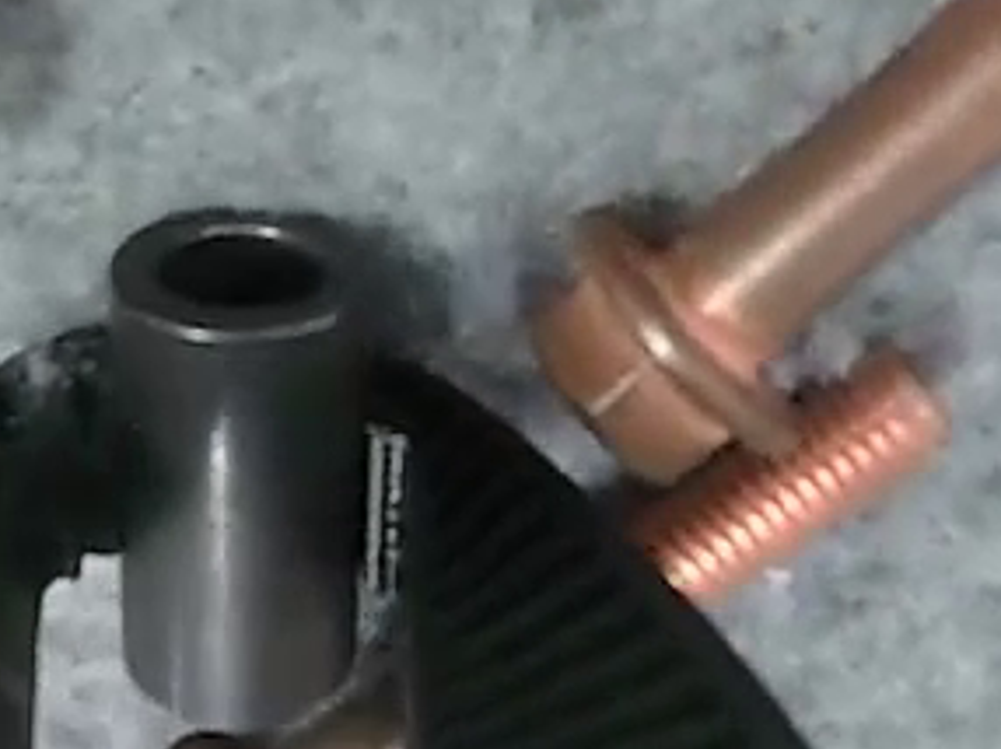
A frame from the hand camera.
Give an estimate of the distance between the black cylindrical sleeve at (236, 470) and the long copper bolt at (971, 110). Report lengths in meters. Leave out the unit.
0.049
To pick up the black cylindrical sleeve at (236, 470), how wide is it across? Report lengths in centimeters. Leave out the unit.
1.5
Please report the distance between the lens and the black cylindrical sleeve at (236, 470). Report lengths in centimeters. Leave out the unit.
9.9
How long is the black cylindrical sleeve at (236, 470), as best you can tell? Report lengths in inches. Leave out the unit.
1.4
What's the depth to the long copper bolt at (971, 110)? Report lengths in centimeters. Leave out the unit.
9.2
